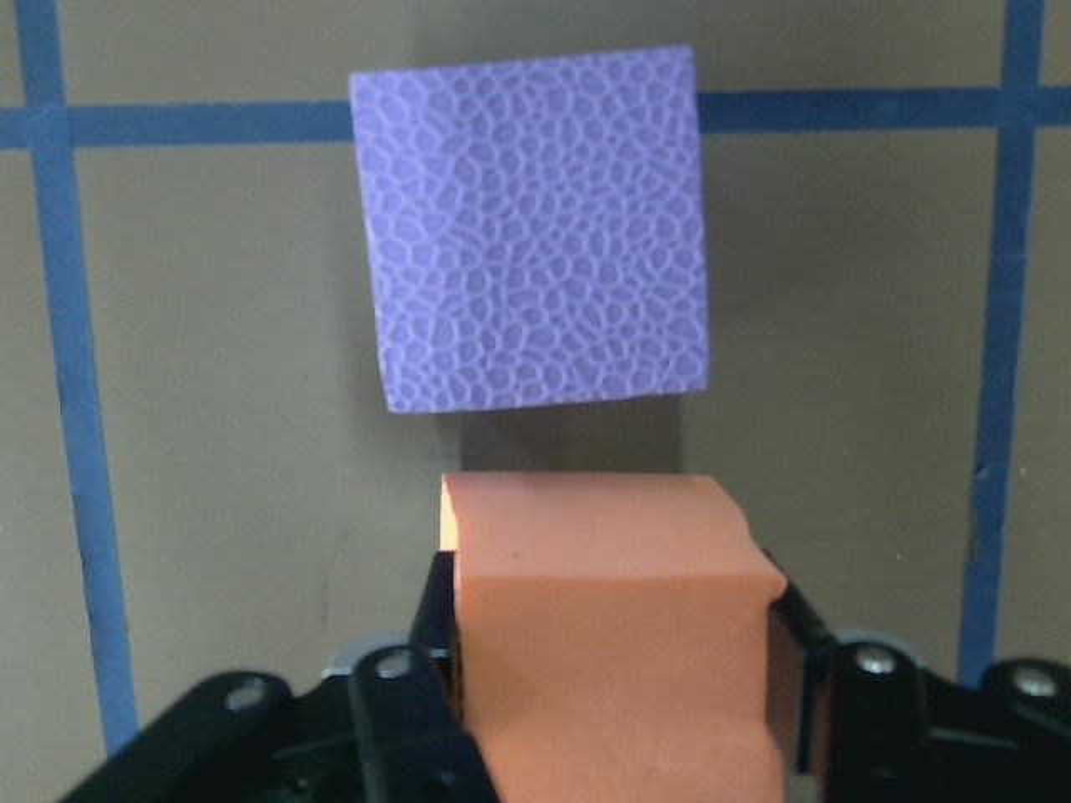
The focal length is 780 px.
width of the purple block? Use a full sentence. The physical width of the purple block comes out to 6 cm.
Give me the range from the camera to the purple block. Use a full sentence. Along the camera's viewing axis, the purple block is 13 cm out.
